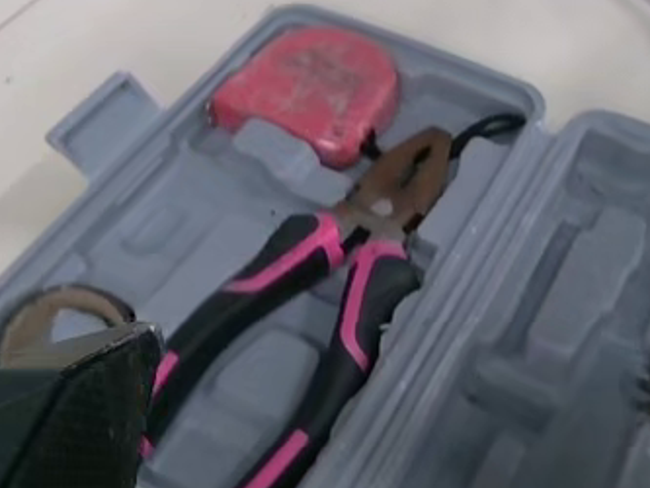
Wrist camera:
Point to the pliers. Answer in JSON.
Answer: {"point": [379, 293]}
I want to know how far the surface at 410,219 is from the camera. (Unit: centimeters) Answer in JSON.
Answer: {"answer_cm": 25.9}
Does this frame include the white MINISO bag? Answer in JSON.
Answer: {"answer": false}
